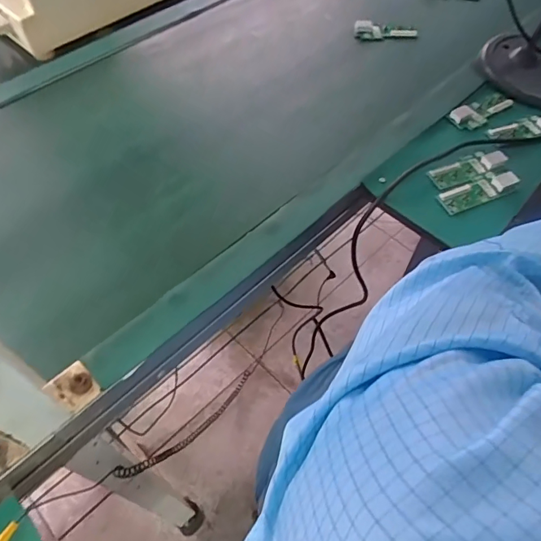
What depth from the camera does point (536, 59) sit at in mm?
671

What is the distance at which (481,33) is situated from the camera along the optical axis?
760 mm

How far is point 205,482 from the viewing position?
1034 mm

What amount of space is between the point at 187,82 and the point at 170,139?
102 millimetres

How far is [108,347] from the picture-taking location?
16.92 inches

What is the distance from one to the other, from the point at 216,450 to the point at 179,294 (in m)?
0.751

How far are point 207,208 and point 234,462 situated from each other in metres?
0.731

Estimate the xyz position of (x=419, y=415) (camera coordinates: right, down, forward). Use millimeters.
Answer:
(42, 41, 127)

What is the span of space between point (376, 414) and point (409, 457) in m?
0.021

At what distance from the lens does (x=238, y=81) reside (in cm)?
69.0

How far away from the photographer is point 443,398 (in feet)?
0.432

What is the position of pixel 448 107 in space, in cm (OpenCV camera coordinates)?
(24.4, -22.4, 62.2)

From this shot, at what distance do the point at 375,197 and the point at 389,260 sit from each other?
0.843 meters

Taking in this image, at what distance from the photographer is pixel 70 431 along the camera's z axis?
15.50 inches

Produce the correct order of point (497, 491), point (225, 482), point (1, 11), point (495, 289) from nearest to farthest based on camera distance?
point (497, 491)
point (495, 289)
point (1, 11)
point (225, 482)

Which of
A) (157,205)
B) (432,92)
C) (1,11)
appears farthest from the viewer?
(1,11)

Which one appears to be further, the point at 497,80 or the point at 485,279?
the point at 497,80

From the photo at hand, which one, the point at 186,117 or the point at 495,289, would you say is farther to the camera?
the point at 186,117

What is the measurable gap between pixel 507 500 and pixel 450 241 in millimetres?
433

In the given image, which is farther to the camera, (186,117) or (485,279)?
(186,117)

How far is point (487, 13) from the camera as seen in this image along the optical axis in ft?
2.391

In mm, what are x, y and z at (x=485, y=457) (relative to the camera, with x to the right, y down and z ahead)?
(51, 45, 108)

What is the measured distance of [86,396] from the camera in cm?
39.1
